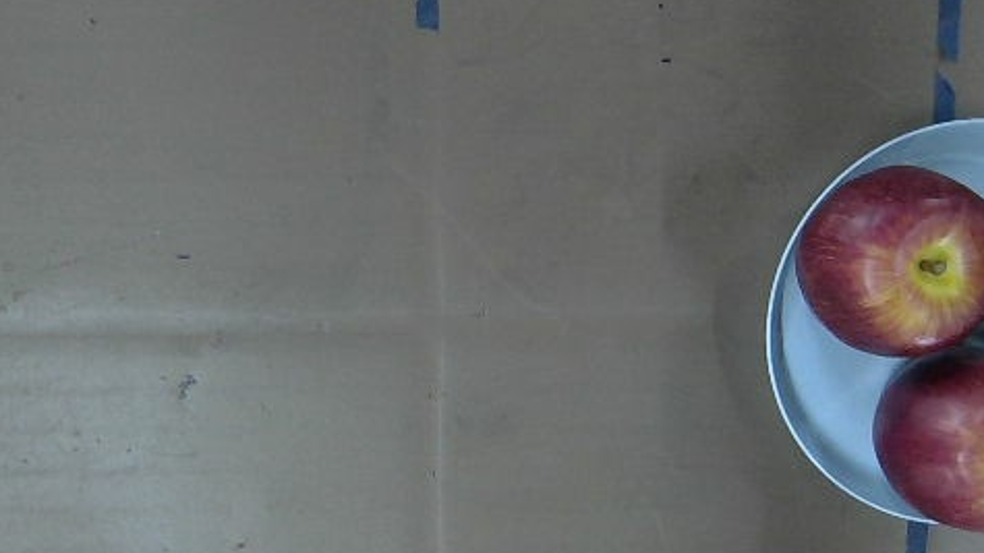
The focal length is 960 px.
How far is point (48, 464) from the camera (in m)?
0.460
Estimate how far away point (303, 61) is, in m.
0.435
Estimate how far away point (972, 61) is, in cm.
43.5
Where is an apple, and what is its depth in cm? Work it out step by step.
Position in the image: (902, 253)
Edge pixels: (858, 346), (943, 176)
Size in pixels = √((943 − 858)² + (346 − 176)²) = 190 px
Physical size ≈ 7.5 cm
Distance from the camera = focal length × physical size / size in pixels = 960 × 7.5 / 190 = 37.9 cm
